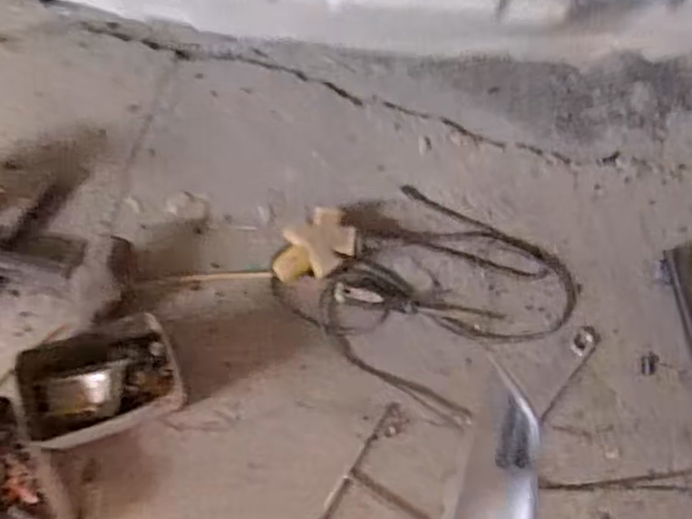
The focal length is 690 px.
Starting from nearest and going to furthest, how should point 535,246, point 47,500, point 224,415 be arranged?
point 47,500 → point 224,415 → point 535,246

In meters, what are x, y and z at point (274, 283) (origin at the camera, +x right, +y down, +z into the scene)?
(-0.096, 0.032, 0.919)

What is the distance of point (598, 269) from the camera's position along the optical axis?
0.966 meters

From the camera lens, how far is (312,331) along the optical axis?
90.6cm

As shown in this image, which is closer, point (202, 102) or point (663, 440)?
point (663, 440)

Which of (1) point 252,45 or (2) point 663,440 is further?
(1) point 252,45

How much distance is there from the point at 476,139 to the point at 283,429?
499 millimetres

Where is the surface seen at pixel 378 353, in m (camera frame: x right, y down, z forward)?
(0.042, 0.122, 0.903)

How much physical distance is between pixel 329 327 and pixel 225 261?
16.7cm

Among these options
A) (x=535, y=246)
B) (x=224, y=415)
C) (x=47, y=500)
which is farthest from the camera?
(x=535, y=246)

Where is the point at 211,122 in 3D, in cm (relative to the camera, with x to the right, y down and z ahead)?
(-19.8, -20.1, 100.9)

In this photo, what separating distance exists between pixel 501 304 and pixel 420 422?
196 millimetres

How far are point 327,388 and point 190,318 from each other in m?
0.199

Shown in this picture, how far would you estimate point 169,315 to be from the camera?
883mm

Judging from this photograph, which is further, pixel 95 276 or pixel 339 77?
pixel 339 77

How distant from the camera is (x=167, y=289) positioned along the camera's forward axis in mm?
893

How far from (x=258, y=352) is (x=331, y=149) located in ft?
1.040

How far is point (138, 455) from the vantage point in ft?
2.797

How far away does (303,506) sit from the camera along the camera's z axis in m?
0.838

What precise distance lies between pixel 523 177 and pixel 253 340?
1.481 feet

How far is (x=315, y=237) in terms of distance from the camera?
911mm

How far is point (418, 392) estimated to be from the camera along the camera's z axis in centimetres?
89.3

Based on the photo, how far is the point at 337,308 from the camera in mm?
908
